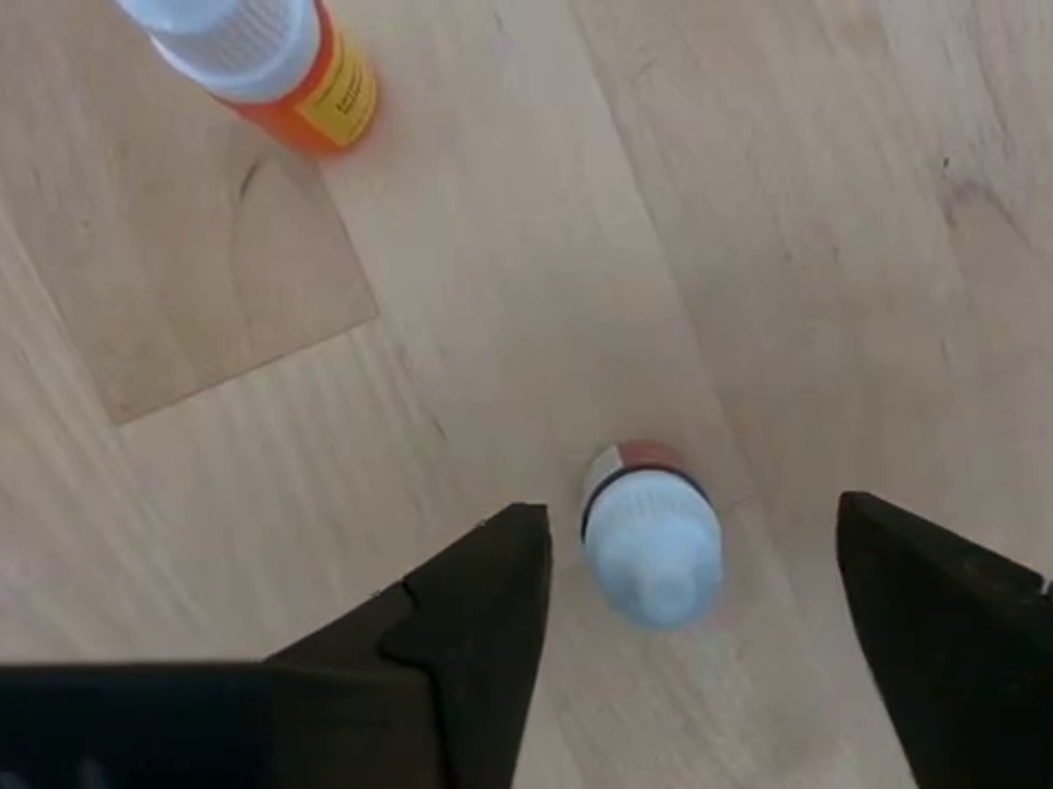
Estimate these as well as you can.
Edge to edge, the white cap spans 0.016 meters.
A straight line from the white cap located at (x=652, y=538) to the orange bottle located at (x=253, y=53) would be 0.070 meters long.
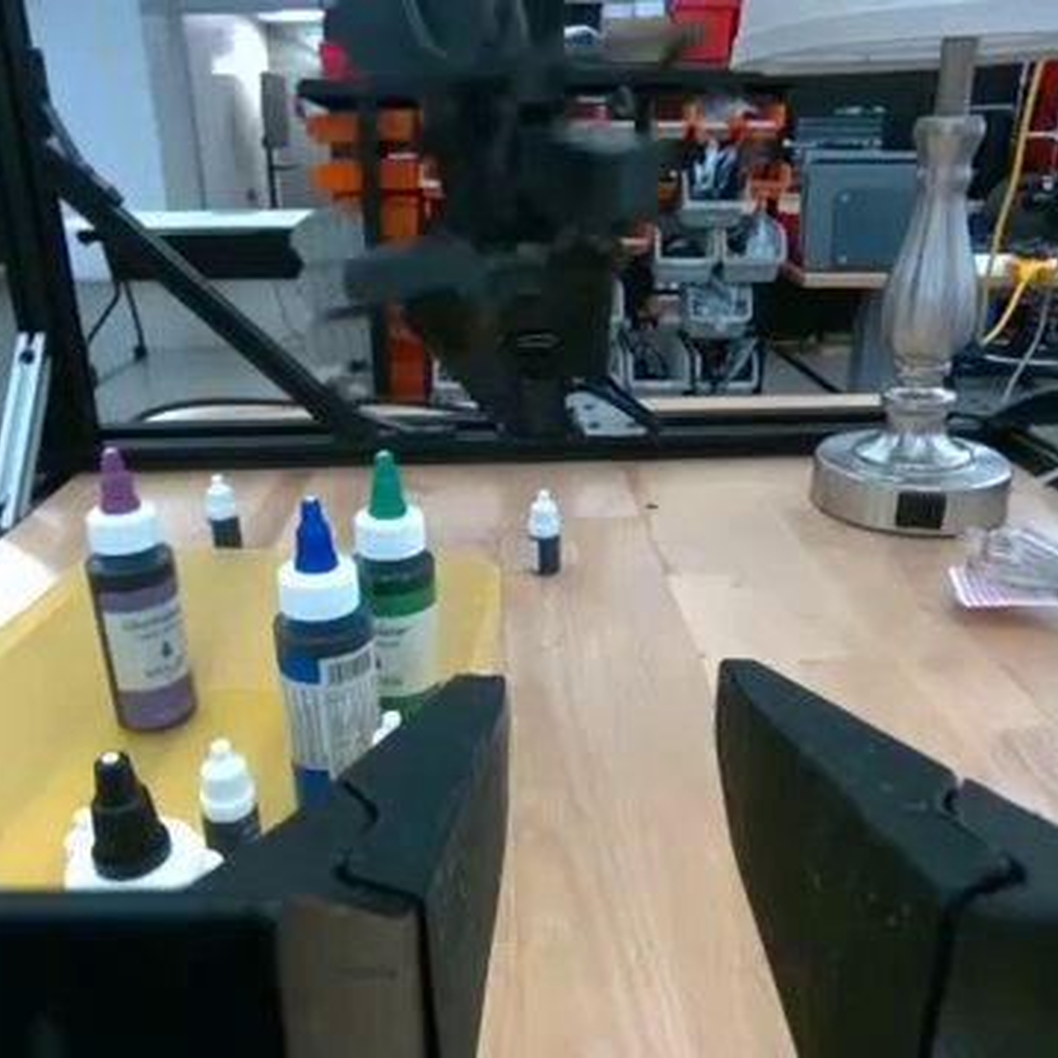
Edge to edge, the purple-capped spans 0.032 meters.
